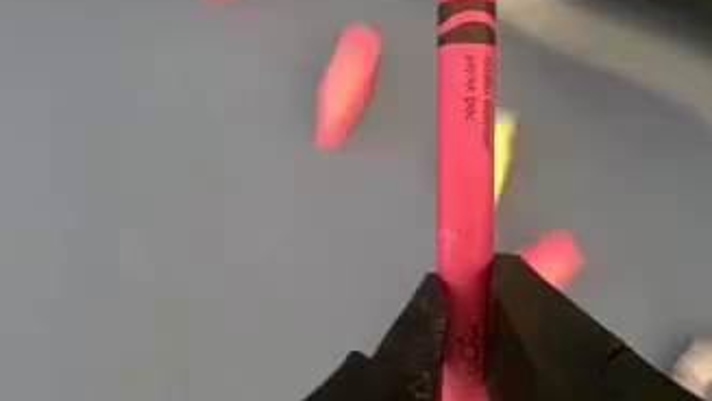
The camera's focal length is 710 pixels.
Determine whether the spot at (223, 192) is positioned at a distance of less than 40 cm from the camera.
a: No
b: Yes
b
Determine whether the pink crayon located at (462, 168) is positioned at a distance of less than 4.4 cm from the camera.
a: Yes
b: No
b
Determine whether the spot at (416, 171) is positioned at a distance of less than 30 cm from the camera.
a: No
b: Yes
b
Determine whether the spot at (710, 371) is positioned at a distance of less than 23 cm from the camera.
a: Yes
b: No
a
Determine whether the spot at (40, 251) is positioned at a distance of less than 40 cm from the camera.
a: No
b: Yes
b
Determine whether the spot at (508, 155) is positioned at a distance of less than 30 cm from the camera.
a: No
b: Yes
b
